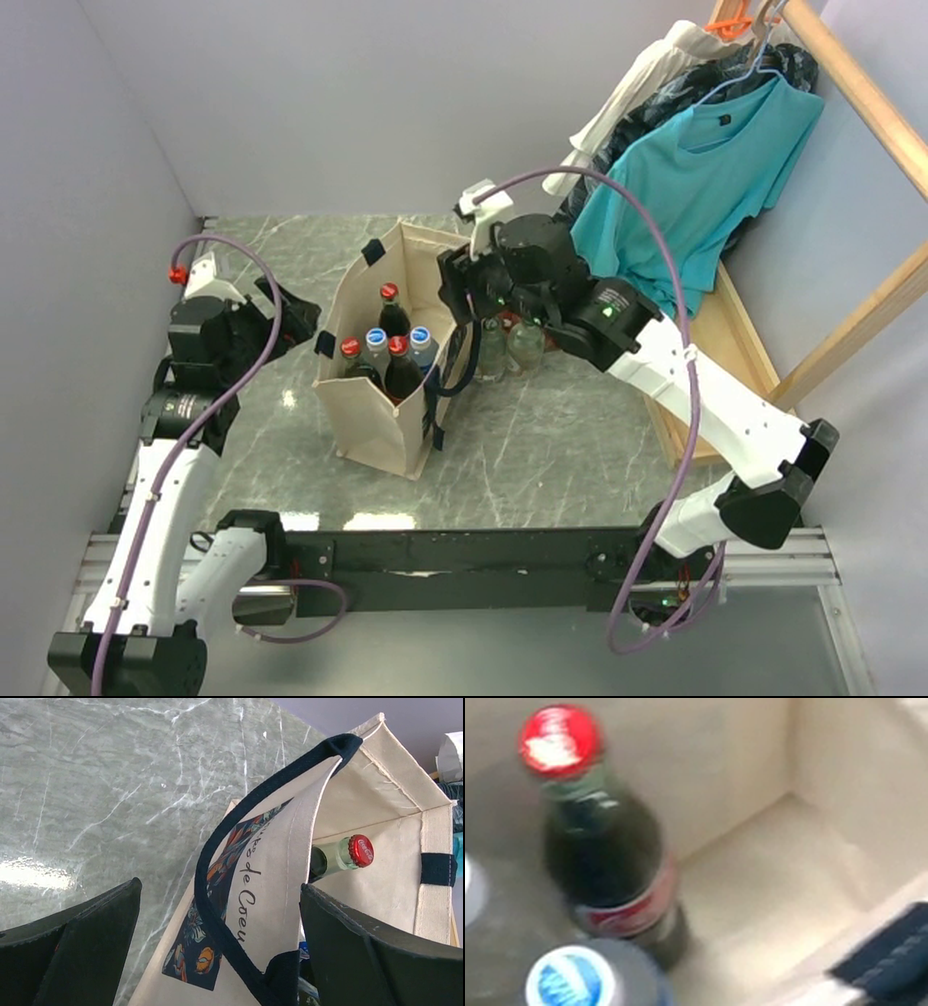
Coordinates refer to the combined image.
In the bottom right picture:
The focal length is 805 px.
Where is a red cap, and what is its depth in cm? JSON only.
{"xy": [563, 742], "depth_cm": 26.1}
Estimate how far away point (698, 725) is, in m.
0.373
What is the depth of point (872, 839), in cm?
41.6
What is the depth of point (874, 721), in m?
0.335
